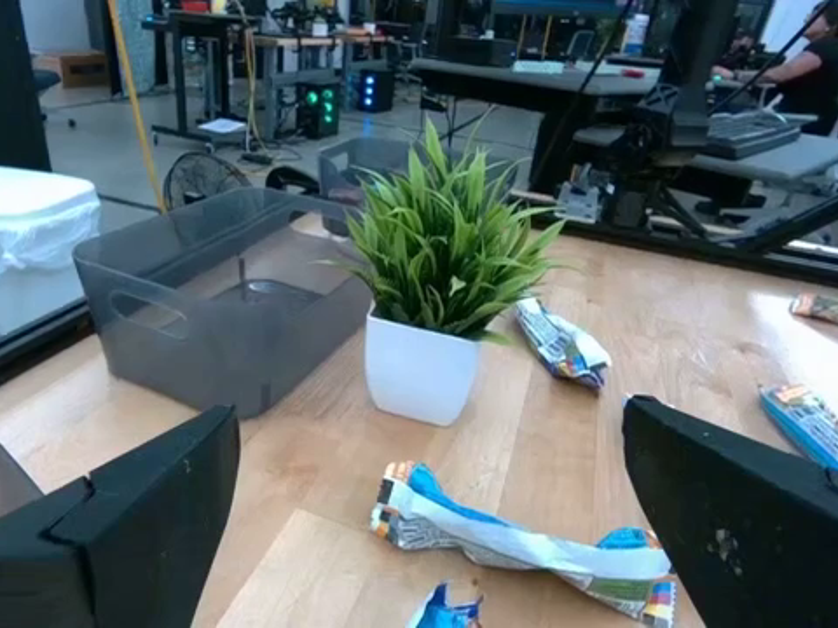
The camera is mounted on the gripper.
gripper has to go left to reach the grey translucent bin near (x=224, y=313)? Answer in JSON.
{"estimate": true}

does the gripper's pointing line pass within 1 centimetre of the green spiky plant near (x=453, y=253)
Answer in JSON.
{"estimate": false}

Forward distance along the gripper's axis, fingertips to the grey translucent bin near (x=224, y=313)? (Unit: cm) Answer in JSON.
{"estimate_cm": 18.0}

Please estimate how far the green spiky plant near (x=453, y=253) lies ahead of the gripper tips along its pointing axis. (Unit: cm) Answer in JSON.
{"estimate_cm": 18.6}

